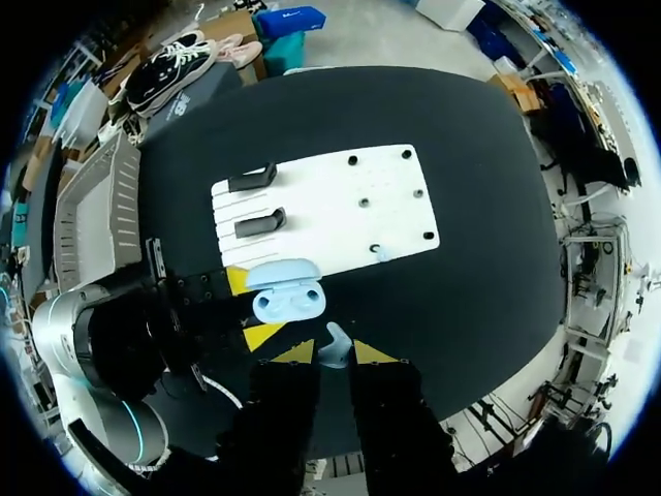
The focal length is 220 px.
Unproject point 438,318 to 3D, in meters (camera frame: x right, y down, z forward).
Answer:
(0.159, 0.091, 0.301)

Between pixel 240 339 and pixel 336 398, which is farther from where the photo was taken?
pixel 336 398

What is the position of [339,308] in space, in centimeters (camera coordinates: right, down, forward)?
(0.6, 6.6, 28.8)

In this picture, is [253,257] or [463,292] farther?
[463,292]

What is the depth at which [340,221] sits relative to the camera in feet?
0.902

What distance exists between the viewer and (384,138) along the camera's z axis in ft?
0.926

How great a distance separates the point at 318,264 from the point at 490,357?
1.234 ft

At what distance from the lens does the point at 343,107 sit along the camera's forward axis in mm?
276

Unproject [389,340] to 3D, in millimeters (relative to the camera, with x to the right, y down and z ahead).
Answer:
(80, 118, 296)

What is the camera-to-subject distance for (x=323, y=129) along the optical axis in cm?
27.6

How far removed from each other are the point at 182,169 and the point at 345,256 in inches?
11.53

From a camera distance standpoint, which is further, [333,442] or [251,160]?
[333,442]

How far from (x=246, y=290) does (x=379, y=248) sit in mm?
178

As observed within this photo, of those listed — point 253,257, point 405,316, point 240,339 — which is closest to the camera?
point 240,339

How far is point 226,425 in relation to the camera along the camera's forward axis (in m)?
0.284

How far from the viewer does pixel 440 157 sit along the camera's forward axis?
0.289 meters

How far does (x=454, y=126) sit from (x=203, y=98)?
0.592m

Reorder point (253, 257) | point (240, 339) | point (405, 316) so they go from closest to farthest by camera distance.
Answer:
1. point (240, 339)
2. point (253, 257)
3. point (405, 316)

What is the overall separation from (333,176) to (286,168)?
6.3 centimetres

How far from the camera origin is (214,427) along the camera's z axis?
28.3 centimetres

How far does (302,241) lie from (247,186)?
10.0cm

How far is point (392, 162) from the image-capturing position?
0.276m

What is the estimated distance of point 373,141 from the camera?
0.281 metres
